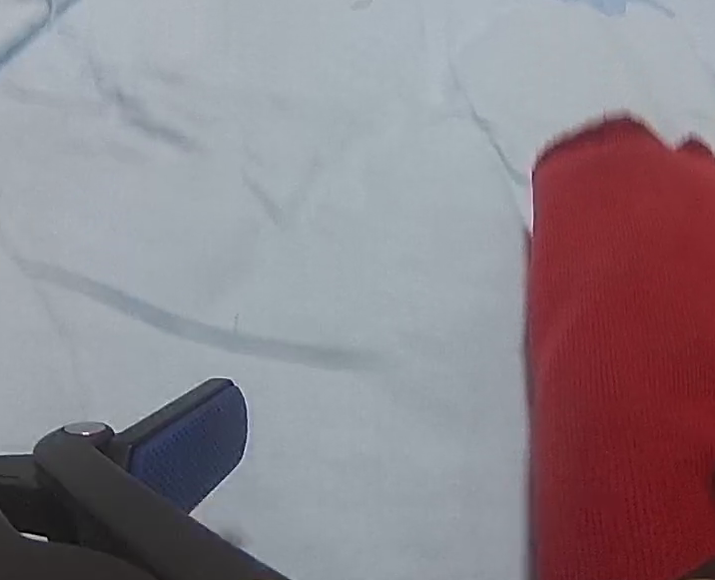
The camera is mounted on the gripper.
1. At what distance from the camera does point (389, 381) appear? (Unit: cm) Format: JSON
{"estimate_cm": 21.6}
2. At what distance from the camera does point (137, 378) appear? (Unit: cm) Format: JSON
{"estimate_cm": 20.3}
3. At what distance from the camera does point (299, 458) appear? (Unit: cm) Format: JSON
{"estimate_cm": 19.1}
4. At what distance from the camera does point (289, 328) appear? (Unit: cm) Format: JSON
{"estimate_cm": 23.1}
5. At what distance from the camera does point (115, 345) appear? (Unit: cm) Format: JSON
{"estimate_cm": 21.0}
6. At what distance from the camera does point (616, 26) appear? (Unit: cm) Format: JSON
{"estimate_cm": 58.4}
